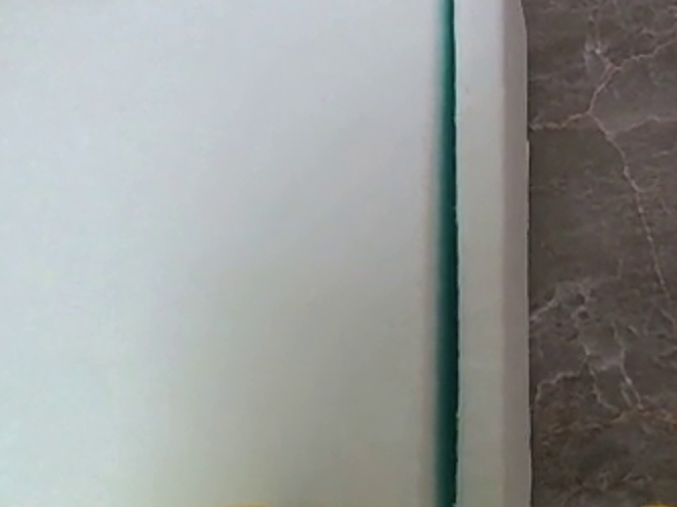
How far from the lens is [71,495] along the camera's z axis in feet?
0.387

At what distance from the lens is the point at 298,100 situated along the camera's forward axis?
111 millimetres

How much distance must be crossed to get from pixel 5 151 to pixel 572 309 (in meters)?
0.095

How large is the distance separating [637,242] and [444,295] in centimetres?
4.8

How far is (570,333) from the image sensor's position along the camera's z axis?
0.135 m

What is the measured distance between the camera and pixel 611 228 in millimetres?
133

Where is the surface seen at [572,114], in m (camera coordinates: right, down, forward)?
(0.042, -0.025, 0.136)

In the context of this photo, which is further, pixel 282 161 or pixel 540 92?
pixel 540 92

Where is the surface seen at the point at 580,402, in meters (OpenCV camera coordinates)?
(0.042, 0.026, 0.133)

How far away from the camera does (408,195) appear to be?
0.103m

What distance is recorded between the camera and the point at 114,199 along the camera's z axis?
121 mm

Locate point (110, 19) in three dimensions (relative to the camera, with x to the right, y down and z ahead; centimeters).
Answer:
(-3.4, -3.6, 12.5)

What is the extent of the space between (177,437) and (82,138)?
0.047 m

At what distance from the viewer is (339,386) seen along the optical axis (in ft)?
0.340

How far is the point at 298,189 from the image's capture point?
0.110 meters

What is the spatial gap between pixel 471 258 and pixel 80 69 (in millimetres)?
68

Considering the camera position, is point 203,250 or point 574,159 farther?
point 574,159

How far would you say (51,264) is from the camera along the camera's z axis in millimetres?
124

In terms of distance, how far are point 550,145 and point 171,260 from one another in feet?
0.222
